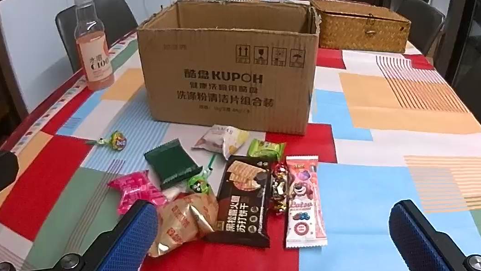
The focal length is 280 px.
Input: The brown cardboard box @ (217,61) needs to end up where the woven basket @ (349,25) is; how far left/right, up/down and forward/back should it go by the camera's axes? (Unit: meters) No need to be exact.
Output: 0.26 m to the right, then 0.16 m up, then 0.31 m forward.
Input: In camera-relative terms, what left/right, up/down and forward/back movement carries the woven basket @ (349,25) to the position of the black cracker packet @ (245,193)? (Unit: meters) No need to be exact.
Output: 0.22 m to the left, then 0.30 m down, then 0.36 m back.
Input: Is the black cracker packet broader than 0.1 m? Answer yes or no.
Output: No.
